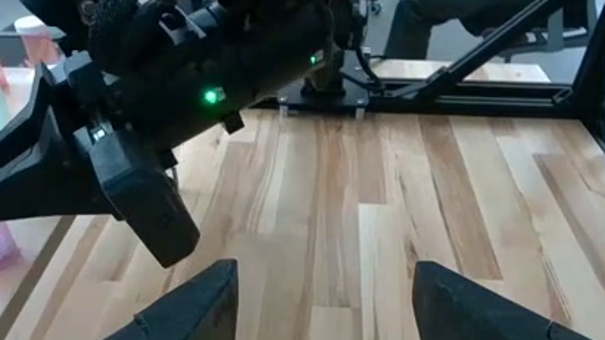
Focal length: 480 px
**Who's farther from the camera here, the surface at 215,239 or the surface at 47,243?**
surface at 215,239

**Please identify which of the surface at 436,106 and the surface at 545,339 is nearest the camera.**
surface at 545,339

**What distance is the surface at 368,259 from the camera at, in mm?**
466

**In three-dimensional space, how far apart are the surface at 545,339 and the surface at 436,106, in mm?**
659

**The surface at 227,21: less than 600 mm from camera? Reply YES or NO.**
YES

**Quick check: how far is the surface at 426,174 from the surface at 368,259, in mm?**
166

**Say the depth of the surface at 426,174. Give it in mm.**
582

